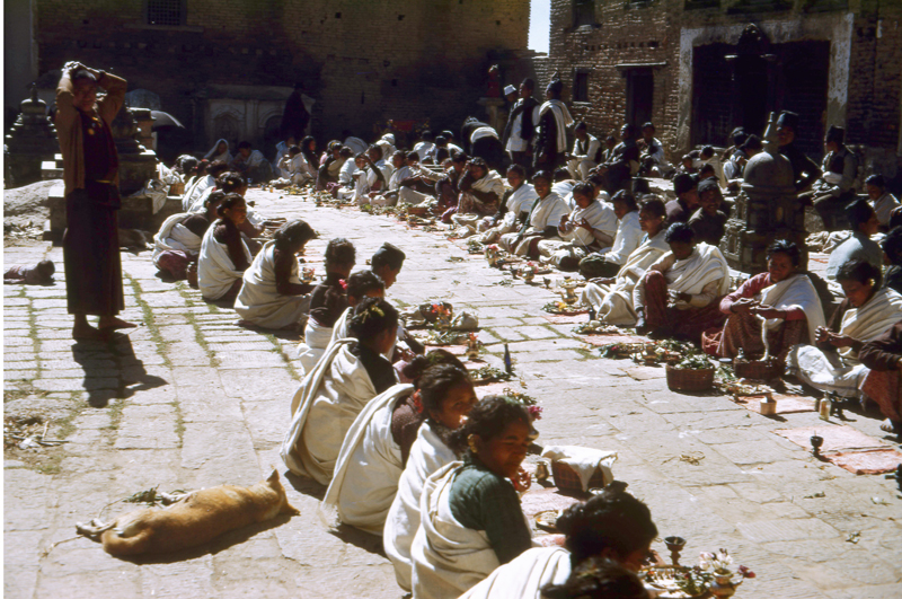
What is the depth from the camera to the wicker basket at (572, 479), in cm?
468.8
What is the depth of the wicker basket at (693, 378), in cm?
632.4
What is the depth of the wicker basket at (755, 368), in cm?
645.3
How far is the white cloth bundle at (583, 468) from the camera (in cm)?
471.1
